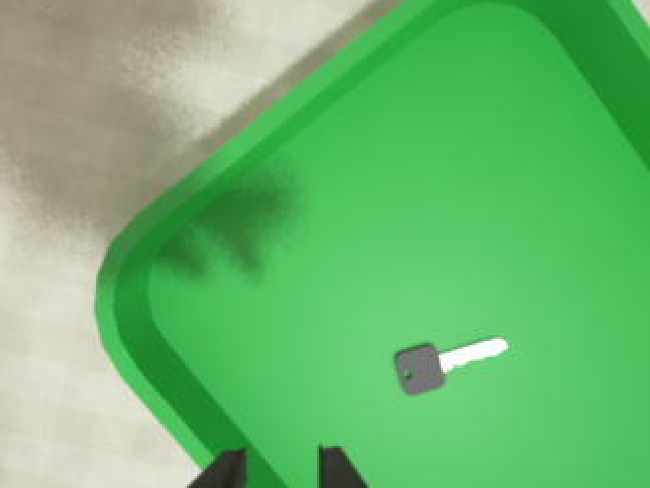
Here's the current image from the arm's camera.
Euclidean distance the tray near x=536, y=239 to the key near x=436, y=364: 7.5 centimetres
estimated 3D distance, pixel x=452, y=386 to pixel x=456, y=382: 0.3 centimetres
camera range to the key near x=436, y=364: 22.4 centimetres
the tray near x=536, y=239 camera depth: 22.6 centimetres
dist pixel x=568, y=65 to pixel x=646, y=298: 11.5 centimetres
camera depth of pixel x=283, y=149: 22.2 centimetres
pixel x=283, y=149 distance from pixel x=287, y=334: 8.5 centimetres
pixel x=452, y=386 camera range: 22.8 centimetres
